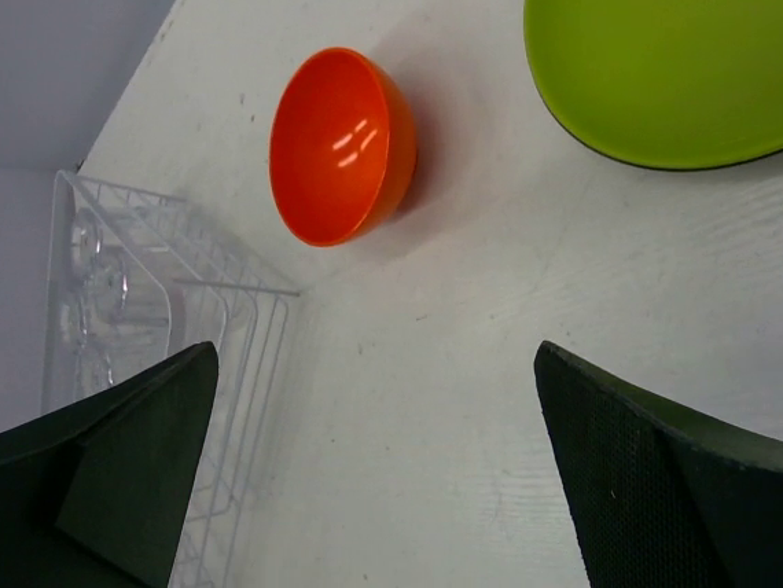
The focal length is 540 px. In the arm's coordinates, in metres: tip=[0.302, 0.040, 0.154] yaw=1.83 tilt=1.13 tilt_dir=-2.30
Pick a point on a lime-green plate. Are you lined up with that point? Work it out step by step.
Lime-green plate: at (666, 32)
Spot straight below the gripper: (615, 302)
Error right in the image ≈ 0.024 m
Error up in the image ≈ 0.111 m
Image right, in the arm's axes = (cos(yaw), sin(yaw)) = (cos(1.83), sin(1.83)) = (-0.256, 0.967)
Image up, in the arm's axes = (-sin(yaw), cos(yaw)) = (-0.967, -0.256)
Move = error right × image right + error up × image up = 0.024 × (-0.256, 0.967) + 0.111 × (-0.967, -0.256) = (-0.113, -0.005) m
Goal = tip + move = (0.302, 0.040) + (-0.113, -0.005) = (0.189, 0.035) m
Distance to move = √((-0.113)² + (-0.005)²) = 0.113 m
Lined up (within 0.02 m)? 0.113 ≥ 0.02, so no
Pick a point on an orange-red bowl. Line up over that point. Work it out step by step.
Orange-red bowl: at (344, 128)
Spot straight below the gripper: (615, 302)
Error right in the image ≈ -0.156 m
Error up in the image ≈ 0.100 m
Image right, in the arm's axes = (cos(yaw), sin(yaw)) = (cos(1.83), sin(1.83)) = (-0.256, 0.967)
Image up, in the arm's axes = (-sin(yaw), cos(yaw)) = (-0.967, -0.256)
Move = error right × image right + error up × image up = -0.156 × (-0.256, 0.967) + 0.100 × (-0.967, -0.256) = (-0.057, -0.176) m
Goal = tip + move = (0.302, 0.040) + (-0.057, -0.176) = (0.245, -0.136) m
Distance to move = √((-0.057)² + (-0.176)²) = 0.185 m
Lined up before moving (within 0.02 m)? 0.185 ≥ 0.02, so no
